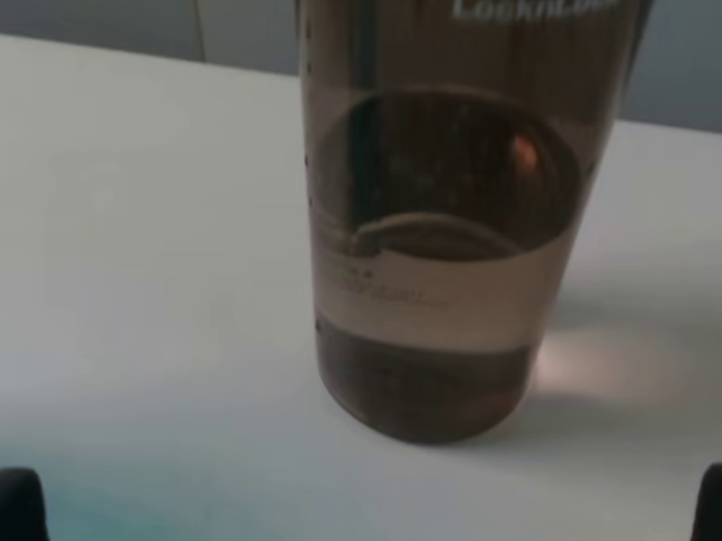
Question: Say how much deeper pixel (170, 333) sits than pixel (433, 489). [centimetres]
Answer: 3.8 centimetres

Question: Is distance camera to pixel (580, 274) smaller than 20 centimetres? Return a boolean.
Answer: false

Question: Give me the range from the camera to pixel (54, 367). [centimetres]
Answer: 26.1 centimetres

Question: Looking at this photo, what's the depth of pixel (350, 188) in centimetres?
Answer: 18.1 centimetres

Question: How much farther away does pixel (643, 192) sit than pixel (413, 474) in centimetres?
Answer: 9.7 centimetres

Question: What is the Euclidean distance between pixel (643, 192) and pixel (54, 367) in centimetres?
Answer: 22.7 centimetres

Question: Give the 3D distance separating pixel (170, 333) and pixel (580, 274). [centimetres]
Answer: 14.3 centimetres

